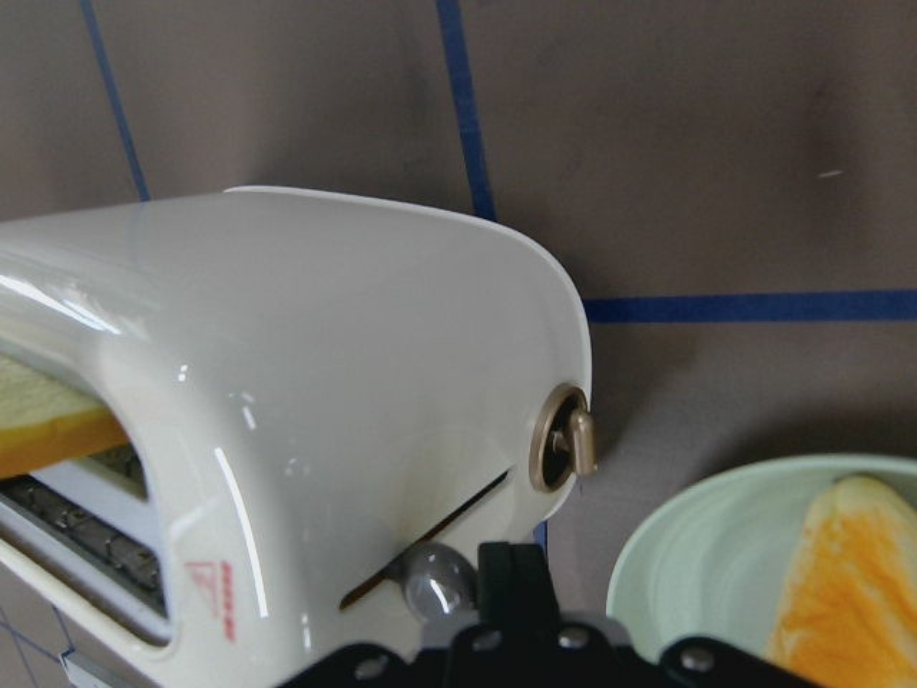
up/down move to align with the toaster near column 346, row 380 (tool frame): 4.8 cm up.
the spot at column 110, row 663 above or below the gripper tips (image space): Below.
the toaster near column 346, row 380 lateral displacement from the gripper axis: 4.0 cm to the left.
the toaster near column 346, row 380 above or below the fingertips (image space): Above.
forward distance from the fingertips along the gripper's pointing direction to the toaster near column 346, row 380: 0.6 cm.
